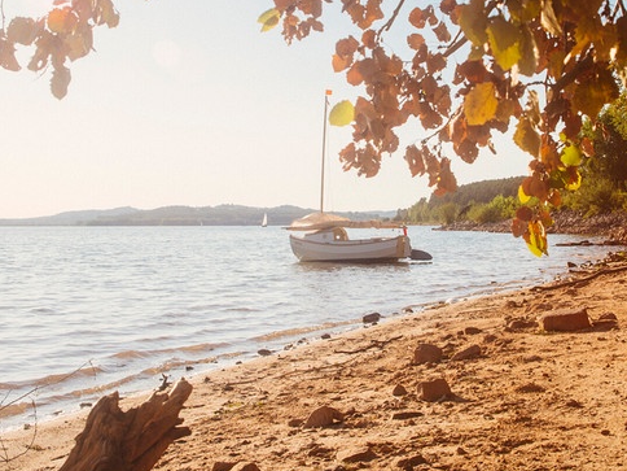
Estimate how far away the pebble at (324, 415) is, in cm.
524.2
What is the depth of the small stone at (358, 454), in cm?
401.6
